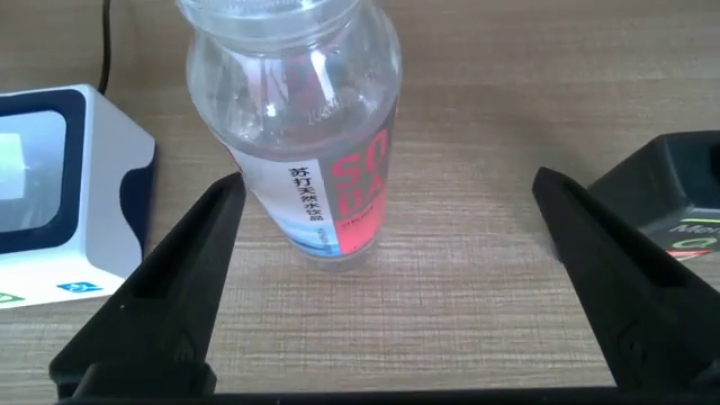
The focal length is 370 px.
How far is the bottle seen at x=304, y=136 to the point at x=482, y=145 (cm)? 20.2 cm
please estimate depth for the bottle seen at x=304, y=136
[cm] 8.7 cm
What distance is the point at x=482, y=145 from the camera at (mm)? 260 mm
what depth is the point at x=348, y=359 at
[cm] 20.8 cm
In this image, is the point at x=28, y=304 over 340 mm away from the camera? Nope
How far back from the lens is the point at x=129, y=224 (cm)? 22.1 cm
